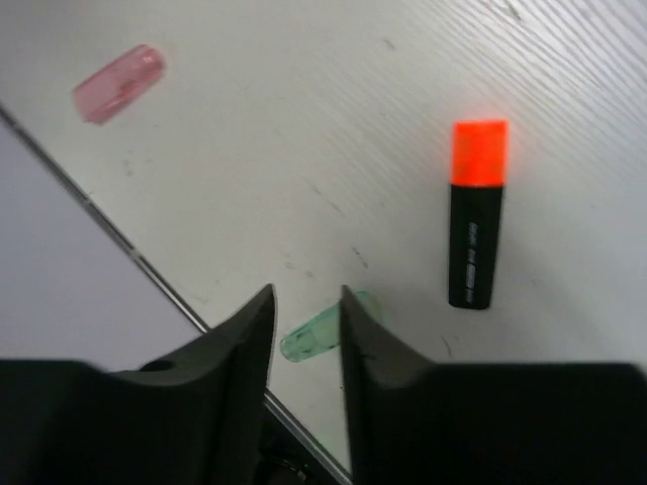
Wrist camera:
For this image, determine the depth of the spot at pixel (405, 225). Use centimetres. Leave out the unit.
24.0
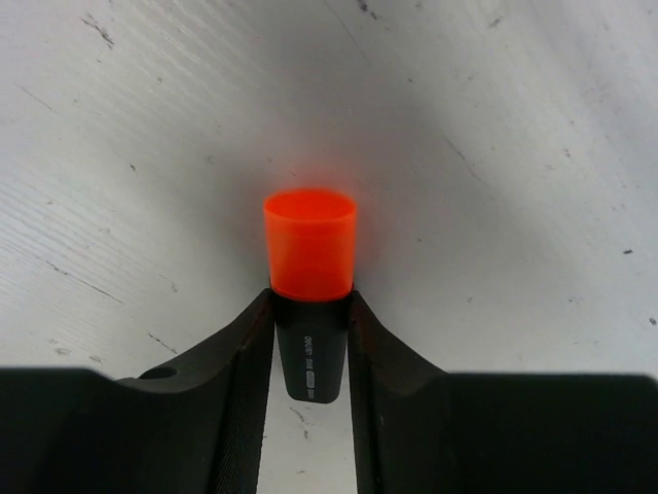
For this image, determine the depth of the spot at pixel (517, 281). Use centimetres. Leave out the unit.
14.0
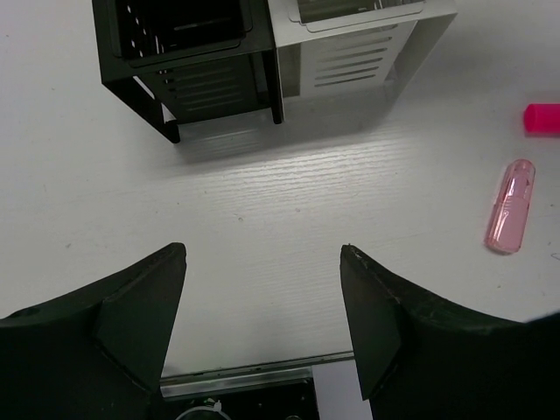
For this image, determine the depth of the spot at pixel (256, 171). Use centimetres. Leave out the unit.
32.5
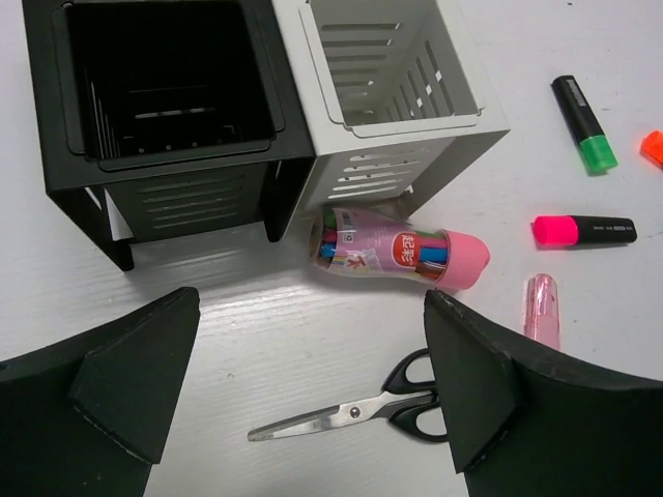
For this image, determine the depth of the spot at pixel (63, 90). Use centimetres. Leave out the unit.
16.0
